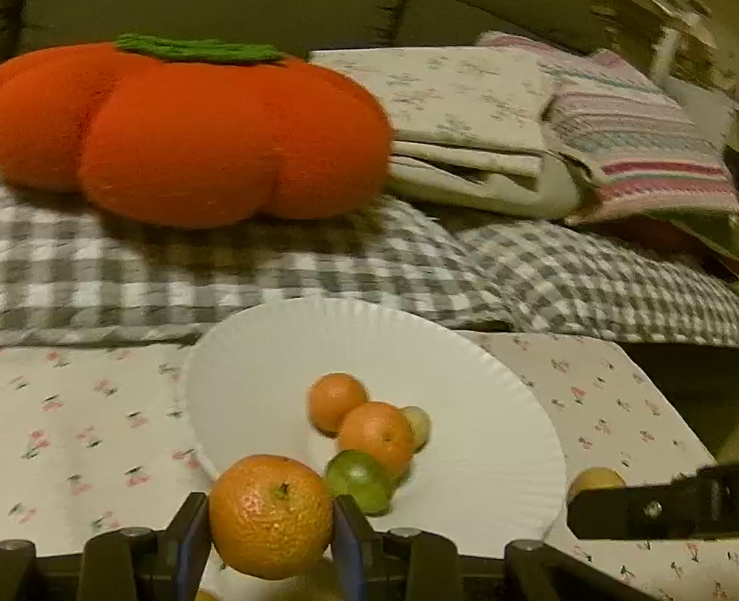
the surface at [503, 267] or the surface at [367, 60] nearer camera:
surface at [503, 267]
the surface at [462, 439] distance from viewpoint (mm):
326
the surface at [377, 544] distance from viewpoint (mm):
111
depth to the surface at [402, 338] (mm):
373
the surface at [536, 361] z distance from camera (mm):
438
true distance the surface at [402, 338] to the surface at [367, 60] (mm):
489
range to the surface at [97, 483] (mm):
236
